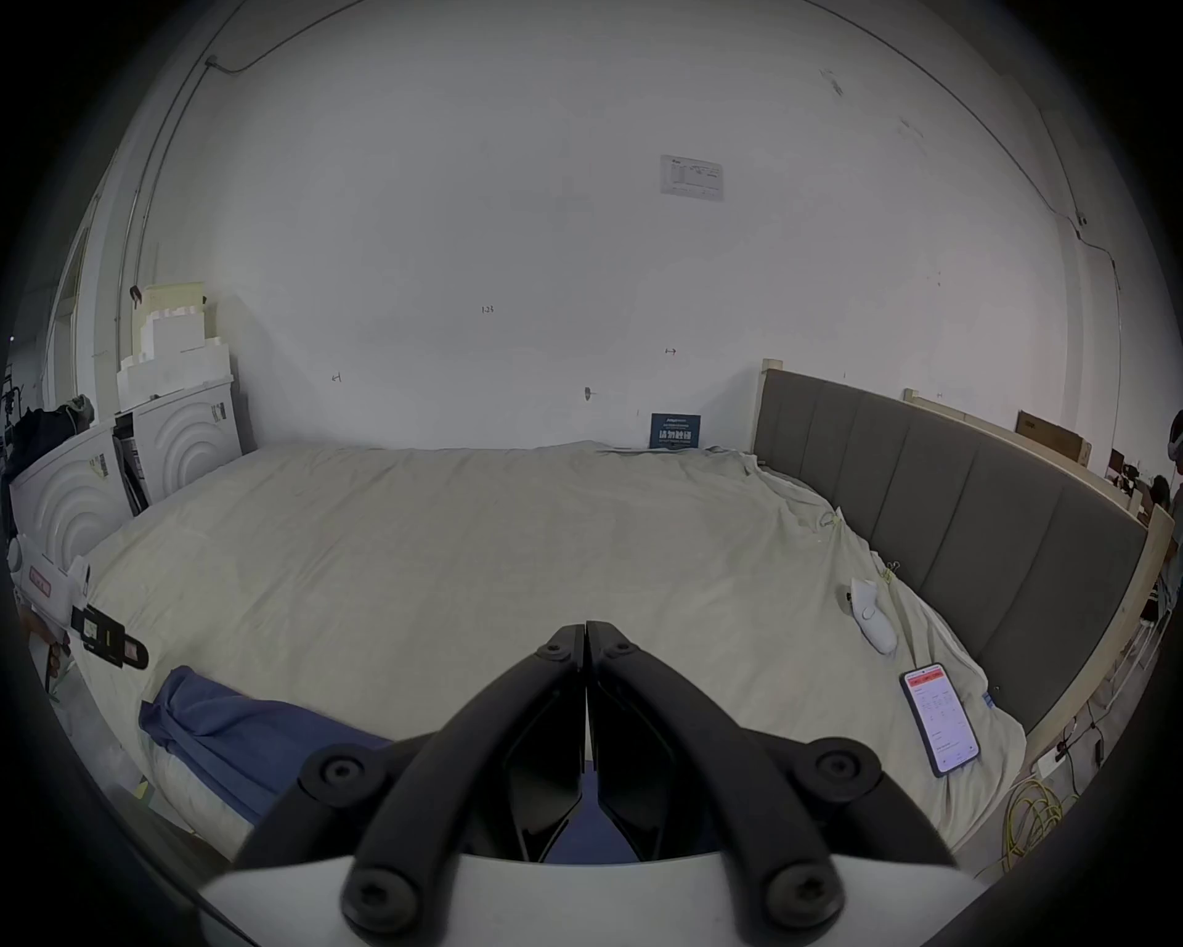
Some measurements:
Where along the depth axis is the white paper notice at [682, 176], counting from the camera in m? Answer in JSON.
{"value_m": 0.871}
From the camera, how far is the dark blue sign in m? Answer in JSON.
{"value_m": 1.203}
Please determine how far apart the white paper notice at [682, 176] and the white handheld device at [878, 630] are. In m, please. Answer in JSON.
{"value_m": 1.328}
